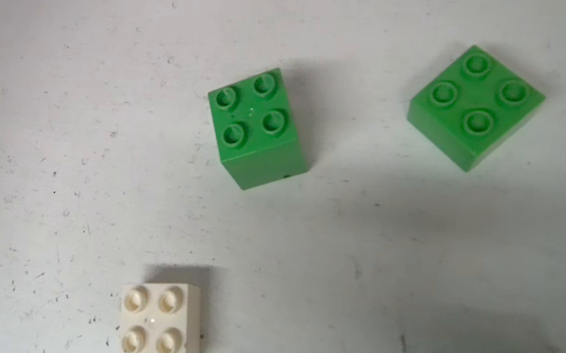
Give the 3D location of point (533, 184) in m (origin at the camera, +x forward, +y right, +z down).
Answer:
(0.206, 0.092, 0.003)

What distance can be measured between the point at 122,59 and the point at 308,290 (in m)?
0.159

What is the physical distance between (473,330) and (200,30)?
0.599 ft

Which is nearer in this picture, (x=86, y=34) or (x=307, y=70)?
(x=307, y=70)

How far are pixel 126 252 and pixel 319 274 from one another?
94 mm

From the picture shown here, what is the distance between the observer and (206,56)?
0.246m

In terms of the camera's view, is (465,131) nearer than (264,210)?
Yes

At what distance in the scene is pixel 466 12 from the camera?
231mm

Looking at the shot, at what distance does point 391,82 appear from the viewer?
22.6cm

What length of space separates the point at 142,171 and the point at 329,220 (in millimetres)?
97

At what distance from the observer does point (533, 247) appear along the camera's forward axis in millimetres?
199

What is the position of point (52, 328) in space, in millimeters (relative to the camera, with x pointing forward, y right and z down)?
(213, -118, 73)

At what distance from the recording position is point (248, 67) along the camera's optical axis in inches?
9.44

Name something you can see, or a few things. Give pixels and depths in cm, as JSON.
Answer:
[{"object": "white cube", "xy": [159, 324], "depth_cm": 18.7}]

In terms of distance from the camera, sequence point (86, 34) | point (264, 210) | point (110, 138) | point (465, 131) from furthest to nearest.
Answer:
point (86, 34) → point (110, 138) → point (264, 210) → point (465, 131)

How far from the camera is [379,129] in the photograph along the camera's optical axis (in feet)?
0.725

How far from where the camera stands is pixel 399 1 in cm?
23.8

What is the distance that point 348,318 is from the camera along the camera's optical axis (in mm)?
199
